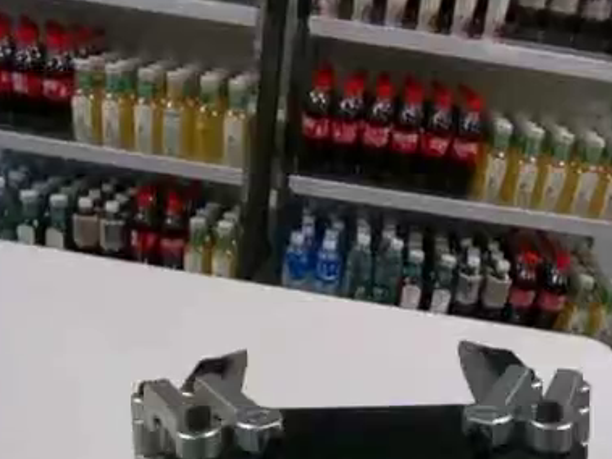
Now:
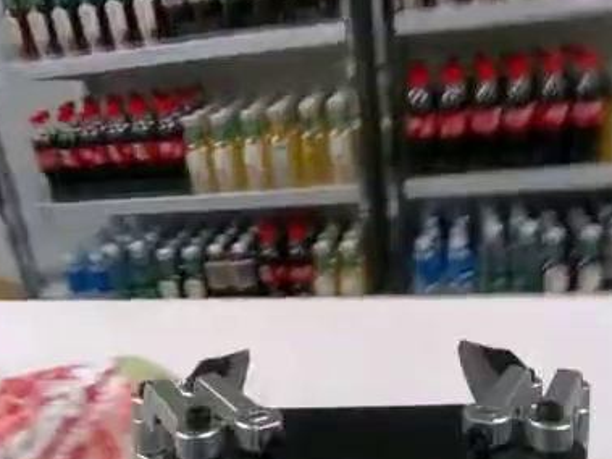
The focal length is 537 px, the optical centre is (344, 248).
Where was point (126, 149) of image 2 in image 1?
[4, 76]
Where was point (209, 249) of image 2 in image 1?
[79, 202]
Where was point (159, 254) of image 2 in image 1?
[22, 196]
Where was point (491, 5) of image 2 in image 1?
[399, 30]
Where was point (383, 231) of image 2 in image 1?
[263, 220]
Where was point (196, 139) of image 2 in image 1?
[85, 85]
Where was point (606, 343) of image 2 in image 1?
[411, 353]
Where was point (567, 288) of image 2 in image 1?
[419, 306]
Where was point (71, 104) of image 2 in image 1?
out of view
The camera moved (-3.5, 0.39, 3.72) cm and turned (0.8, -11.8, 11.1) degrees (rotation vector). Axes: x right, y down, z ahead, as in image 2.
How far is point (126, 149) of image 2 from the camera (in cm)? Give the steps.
Same point in image 1: (4, 76)
Lens distortion: small
With the camera's turn undone = (4, 76) rotated by (-0.8, 11.8, -11.1) degrees = (121, 153)
Shift in x = 121 - 126 = -5 px, too small to triangulate
Estimated depth ≈ 134.2 cm
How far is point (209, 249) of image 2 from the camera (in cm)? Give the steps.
Same point in image 1: (79, 202)
Lens distortion: small
With the camera's turn undone = (79, 202) rotated by (-0.8, 11.8, -11.1) degrees = (202, 250)
Shift in x = 202 - 209 = -7 px, too small to triangulate
Estimated depth ≈ 140.2 cm
